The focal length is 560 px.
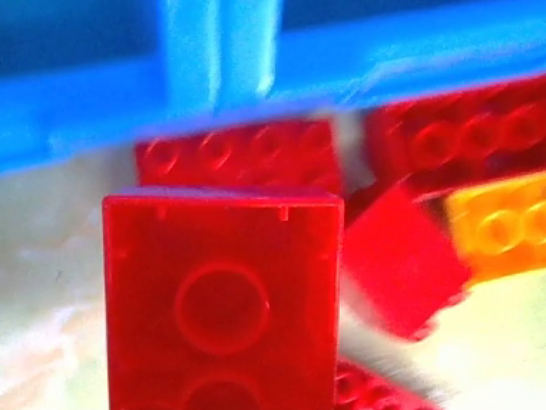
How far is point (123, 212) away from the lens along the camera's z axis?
2.94 inches

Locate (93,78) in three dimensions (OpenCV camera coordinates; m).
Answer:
(-0.042, -0.030, 0.130)

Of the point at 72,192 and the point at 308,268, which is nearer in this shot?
the point at 308,268

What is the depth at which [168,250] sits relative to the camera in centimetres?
7.5

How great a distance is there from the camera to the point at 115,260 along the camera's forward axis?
7.5 centimetres

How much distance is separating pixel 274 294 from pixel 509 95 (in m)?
0.151

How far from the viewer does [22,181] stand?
177 millimetres

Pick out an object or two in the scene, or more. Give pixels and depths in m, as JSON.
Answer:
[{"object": "long red brick", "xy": [221, 383], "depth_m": 0.078}]

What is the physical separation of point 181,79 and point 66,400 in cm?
11.5

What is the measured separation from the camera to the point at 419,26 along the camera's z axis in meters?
0.151

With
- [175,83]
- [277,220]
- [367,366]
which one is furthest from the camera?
[367,366]

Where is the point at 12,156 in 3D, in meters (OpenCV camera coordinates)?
(-0.070, -0.013, 0.146)

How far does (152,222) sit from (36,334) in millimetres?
123

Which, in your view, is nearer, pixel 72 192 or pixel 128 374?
pixel 128 374

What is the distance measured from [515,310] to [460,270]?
0.178 feet

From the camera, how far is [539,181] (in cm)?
19.6

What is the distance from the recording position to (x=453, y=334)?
8.22 inches

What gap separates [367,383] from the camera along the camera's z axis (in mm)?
179
